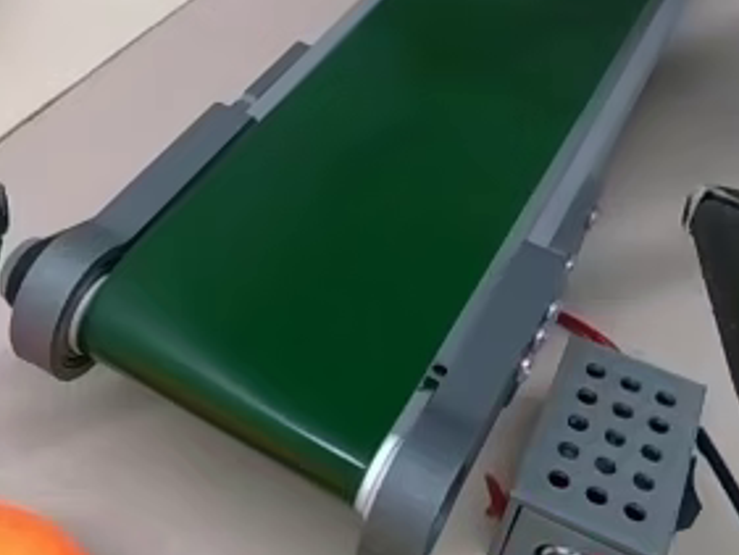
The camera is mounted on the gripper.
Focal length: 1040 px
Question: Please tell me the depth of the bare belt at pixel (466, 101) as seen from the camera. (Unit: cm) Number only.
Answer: 31.6

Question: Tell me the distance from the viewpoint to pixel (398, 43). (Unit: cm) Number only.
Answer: 33.2

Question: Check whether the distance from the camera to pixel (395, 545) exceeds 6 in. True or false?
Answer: True.

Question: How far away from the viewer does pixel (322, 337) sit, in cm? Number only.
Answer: 25.1

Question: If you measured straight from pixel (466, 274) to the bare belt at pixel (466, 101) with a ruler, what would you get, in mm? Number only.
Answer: 71

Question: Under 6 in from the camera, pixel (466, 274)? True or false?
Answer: False.

